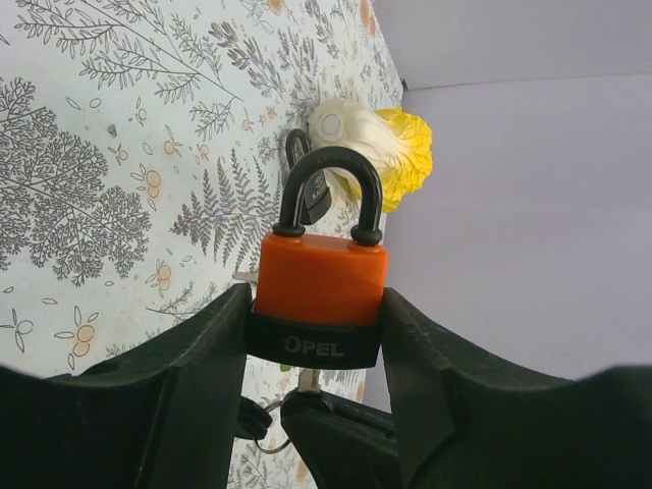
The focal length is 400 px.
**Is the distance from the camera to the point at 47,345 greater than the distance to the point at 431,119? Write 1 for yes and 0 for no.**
0

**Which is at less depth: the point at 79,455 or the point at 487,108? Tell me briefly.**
The nearer one is the point at 79,455.

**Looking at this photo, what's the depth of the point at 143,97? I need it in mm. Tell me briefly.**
Roughly 230 mm.

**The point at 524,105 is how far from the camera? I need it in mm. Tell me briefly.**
Maybe 735 mm.

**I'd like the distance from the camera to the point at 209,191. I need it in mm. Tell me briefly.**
The camera is 290 mm from the point at 209,191.

